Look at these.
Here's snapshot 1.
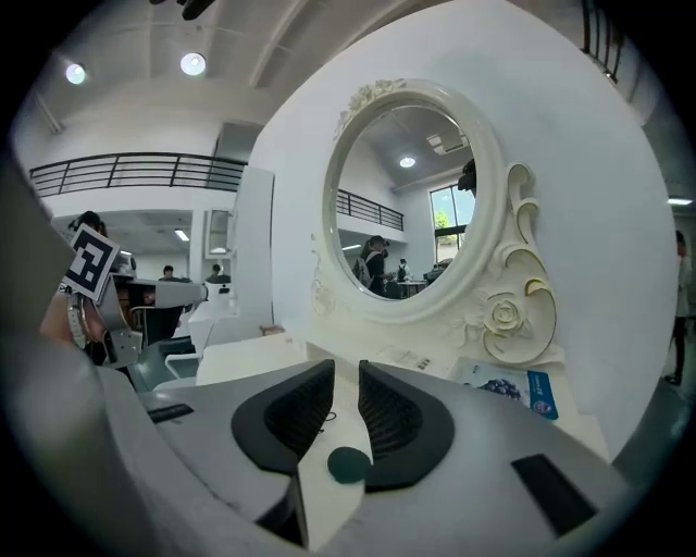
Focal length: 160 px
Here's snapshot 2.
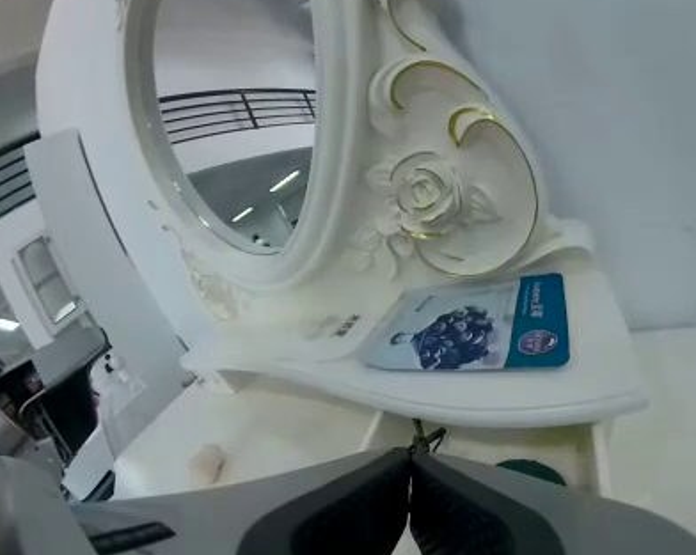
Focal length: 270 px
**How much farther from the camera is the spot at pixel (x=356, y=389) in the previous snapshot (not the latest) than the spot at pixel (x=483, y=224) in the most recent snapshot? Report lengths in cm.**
12.1 cm

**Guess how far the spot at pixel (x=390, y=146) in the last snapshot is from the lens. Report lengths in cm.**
about 21.1 cm

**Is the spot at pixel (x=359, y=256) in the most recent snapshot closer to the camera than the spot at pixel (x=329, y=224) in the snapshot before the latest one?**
yes

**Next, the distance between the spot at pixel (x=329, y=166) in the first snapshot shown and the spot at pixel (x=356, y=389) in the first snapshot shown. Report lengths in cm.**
about 66.7 cm

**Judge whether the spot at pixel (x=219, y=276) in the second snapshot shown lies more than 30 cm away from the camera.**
yes

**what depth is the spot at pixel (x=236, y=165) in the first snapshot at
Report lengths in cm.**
about 281.5 cm

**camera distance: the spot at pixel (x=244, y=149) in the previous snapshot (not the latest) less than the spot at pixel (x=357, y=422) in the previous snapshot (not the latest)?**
no

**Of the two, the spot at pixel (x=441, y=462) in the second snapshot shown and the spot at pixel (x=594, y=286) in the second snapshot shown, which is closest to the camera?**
the spot at pixel (x=441, y=462) in the second snapshot shown

